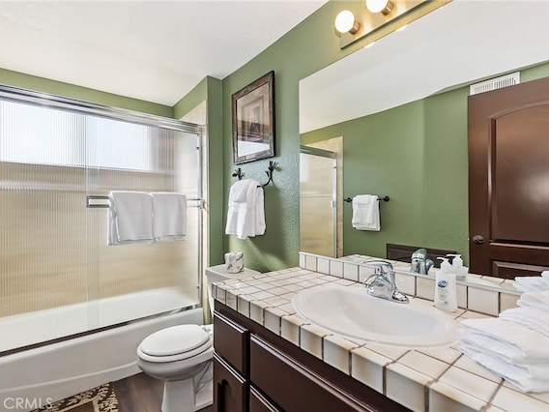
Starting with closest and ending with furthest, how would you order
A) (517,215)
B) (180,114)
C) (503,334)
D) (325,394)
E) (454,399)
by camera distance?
1. (454,399)
2. (503,334)
3. (325,394)
4. (517,215)
5. (180,114)

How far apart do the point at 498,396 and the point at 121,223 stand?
207 centimetres

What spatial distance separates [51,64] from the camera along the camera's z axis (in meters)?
2.07

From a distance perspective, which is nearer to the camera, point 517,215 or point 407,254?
point 517,215

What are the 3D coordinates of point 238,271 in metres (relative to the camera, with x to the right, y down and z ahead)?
(-0.28, 0.49, 2.00)

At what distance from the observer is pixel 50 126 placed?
1709 mm

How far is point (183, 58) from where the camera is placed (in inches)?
79.6

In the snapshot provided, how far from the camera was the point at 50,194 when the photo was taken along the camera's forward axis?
1.74m

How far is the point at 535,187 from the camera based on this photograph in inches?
32.2

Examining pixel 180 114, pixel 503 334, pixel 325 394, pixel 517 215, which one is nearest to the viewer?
pixel 503 334

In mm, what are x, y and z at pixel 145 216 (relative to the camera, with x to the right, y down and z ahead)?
(-990, 77, 2000)

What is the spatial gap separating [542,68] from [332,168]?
81cm

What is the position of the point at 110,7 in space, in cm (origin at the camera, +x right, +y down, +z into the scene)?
(-94, -114, 150)

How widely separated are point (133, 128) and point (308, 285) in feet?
5.88

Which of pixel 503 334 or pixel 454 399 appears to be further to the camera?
pixel 503 334

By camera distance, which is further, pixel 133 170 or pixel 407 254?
pixel 133 170

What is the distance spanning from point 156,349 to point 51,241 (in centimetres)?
106

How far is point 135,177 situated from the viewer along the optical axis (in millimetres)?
2034

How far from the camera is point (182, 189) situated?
229 centimetres

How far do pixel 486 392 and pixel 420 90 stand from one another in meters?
1.01

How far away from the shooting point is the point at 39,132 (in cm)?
167

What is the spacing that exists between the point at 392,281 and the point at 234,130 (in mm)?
1675

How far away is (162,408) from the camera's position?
1.53 m
